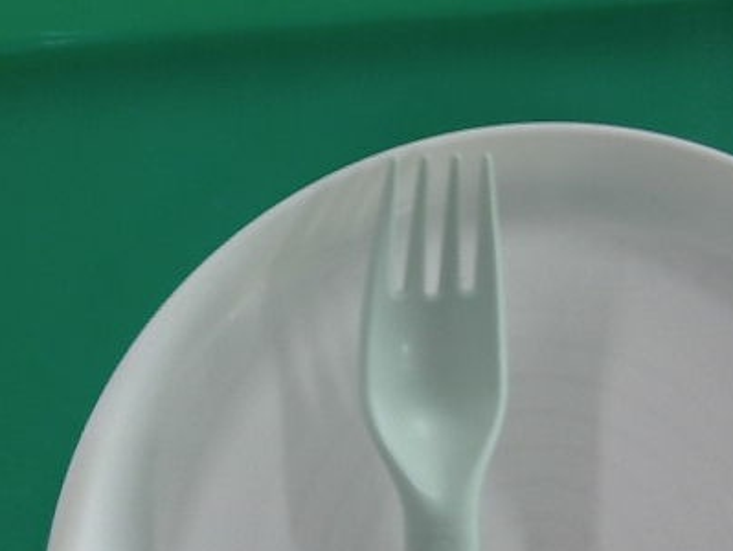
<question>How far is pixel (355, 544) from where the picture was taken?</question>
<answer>176mm</answer>
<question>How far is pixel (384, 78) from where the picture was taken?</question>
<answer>180mm</answer>
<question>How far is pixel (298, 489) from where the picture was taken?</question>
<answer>175mm</answer>
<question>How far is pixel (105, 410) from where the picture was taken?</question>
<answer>159mm</answer>
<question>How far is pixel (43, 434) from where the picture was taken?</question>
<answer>180mm</answer>
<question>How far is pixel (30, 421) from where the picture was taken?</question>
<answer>180mm</answer>
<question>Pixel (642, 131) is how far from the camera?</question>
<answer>181mm</answer>
